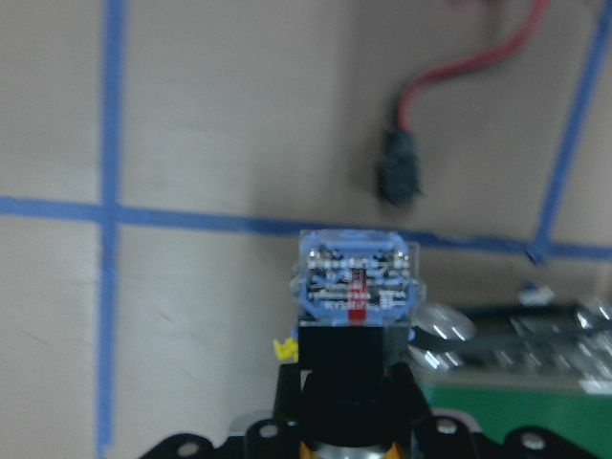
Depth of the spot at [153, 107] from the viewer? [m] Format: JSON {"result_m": 0.224}
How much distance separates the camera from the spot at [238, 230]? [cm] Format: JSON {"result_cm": 24.6}
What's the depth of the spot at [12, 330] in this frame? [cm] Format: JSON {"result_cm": 25.1}
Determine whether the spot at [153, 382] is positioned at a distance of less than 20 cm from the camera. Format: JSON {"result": false}
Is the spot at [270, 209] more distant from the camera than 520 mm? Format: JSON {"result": false}
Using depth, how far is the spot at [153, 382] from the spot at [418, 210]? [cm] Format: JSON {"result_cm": 18.8}
